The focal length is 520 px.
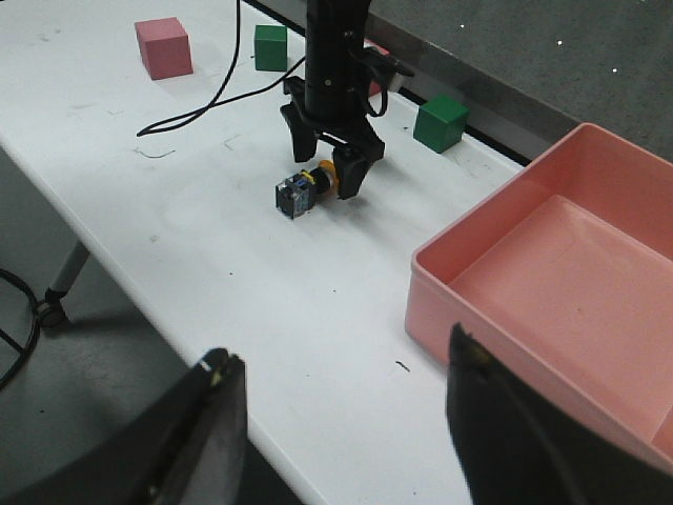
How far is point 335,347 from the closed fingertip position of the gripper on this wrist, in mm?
372

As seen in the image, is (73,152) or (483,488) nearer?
(483,488)

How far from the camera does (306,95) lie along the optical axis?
0.533 m

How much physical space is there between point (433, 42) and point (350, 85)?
0.782 feet

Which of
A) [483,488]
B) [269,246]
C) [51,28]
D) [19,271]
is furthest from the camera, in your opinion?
[19,271]

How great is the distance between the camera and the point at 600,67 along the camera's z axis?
67.9 centimetres

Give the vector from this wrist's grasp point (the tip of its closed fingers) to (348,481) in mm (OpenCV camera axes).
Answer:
(9, 155, 289)

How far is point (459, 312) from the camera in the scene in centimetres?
41.3

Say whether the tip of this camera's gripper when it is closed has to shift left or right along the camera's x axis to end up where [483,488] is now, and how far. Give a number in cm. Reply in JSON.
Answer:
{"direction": "right", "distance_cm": 2.4}

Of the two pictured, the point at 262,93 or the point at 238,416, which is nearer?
the point at 238,416

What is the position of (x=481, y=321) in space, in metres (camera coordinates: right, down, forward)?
(0.113, 0.062, 0.399)

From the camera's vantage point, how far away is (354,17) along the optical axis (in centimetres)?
46.9

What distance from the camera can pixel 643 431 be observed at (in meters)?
0.449

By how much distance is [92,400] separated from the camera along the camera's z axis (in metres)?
1.175

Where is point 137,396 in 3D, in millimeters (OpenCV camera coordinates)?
(-447, 354, 1188)

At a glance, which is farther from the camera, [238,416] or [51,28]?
[51,28]

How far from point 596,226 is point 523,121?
0.154 m

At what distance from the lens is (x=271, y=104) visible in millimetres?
730

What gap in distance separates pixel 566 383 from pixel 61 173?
0.560 metres

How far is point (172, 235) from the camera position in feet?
1.819

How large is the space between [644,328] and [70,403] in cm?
113.7

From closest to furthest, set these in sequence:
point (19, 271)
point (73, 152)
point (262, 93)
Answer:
1. point (73, 152)
2. point (262, 93)
3. point (19, 271)

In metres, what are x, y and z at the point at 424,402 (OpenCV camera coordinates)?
(0.079, 0.141, 0.454)

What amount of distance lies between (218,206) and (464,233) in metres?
0.276

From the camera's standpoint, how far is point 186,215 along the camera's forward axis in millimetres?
575

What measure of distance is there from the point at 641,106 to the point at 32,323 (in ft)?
4.370

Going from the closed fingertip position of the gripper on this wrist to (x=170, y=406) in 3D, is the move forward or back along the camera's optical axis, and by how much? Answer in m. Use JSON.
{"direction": "back", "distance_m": 0.030}
